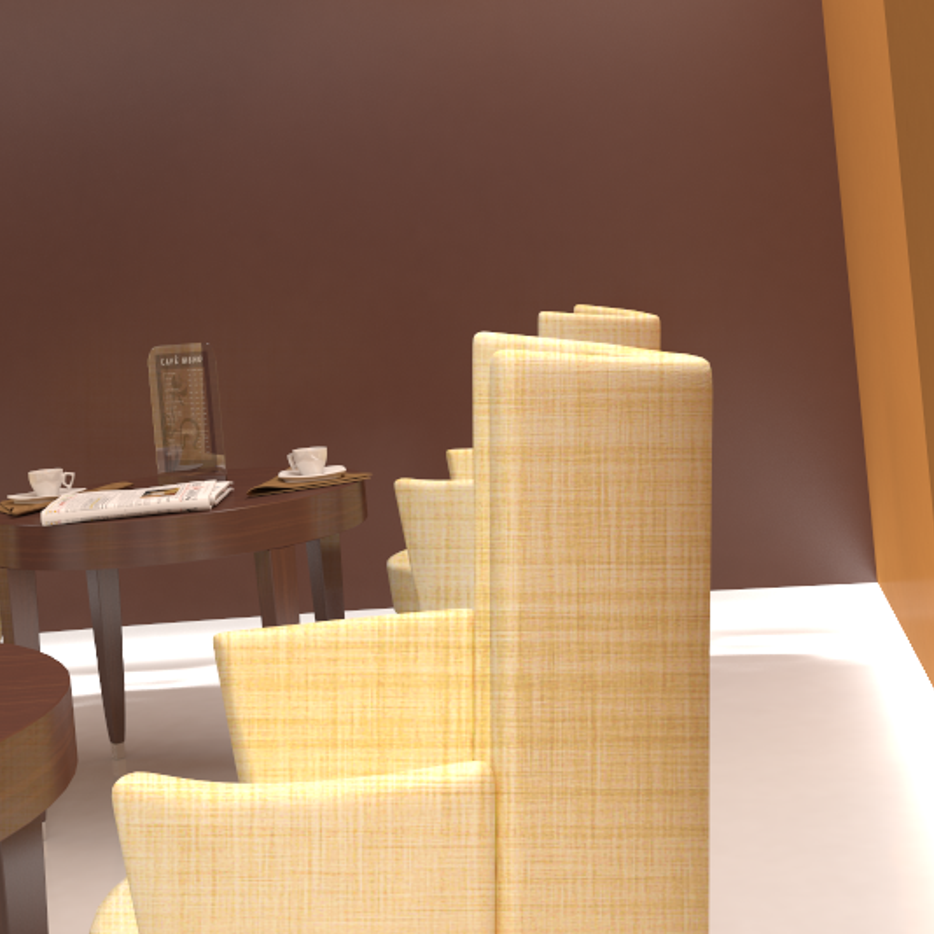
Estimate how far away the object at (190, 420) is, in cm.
357.4
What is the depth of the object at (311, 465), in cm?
349.7
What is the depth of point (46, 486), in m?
3.529
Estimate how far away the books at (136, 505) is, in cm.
328.4
